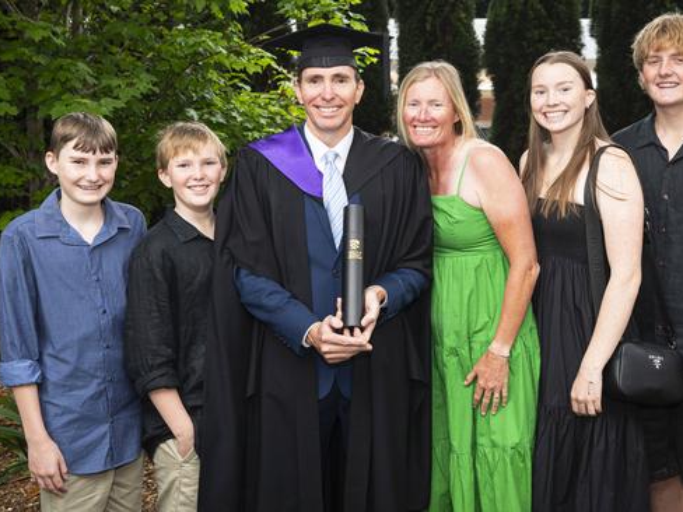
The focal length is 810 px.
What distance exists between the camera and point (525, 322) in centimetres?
278

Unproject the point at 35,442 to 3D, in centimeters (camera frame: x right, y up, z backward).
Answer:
(-96, -59, -260)

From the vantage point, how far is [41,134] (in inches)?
214

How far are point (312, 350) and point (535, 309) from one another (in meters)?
0.79

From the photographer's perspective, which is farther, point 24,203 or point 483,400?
point 24,203

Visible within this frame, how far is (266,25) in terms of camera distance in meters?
8.56

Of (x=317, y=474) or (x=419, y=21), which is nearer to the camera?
(x=317, y=474)

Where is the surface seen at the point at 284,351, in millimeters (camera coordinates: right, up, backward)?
(-187, -317, -2692)

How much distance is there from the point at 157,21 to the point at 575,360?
4.06 meters

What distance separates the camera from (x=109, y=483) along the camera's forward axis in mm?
2757

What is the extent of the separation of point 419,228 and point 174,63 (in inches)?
112

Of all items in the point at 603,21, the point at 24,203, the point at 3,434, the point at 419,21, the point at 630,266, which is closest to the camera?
the point at 630,266

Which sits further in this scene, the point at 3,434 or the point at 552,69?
the point at 3,434

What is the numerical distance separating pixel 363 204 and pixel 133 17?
2939mm

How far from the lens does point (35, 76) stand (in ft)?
15.7

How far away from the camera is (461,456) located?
2.74 metres

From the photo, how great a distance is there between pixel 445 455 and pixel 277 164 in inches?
45.8

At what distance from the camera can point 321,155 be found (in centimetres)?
278

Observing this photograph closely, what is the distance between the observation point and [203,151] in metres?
2.82

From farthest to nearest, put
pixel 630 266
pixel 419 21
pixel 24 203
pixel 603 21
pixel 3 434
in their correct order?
1. pixel 419 21
2. pixel 603 21
3. pixel 24 203
4. pixel 3 434
5. pixel 630 266

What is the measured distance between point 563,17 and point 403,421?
711cm

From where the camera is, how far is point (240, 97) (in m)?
5.81

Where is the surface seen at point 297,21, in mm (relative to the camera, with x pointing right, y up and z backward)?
(-310, 1657, -5753)
